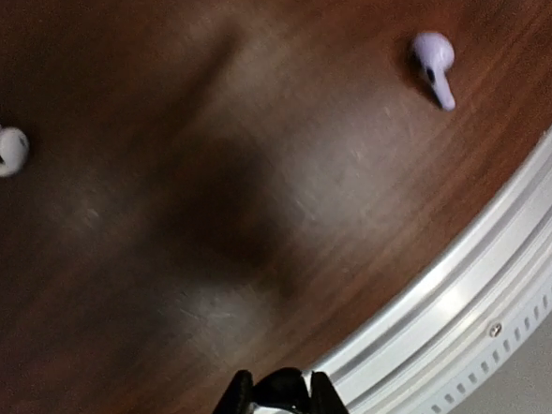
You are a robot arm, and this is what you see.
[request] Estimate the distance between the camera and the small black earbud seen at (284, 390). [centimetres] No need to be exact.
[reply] Approximately 8 cm.
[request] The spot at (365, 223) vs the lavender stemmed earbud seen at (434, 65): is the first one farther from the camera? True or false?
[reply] True.
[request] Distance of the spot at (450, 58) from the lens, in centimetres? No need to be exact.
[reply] Approximately 10 cm.
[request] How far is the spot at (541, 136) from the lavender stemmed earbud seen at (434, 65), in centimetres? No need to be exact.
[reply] Approximately 9 cm.
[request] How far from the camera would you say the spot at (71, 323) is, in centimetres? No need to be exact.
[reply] Approximately 12 cm.
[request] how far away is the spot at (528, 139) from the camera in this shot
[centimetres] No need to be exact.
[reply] Approximately 13 cm.
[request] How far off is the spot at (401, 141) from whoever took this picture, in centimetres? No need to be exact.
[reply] Approximately 12 cm.
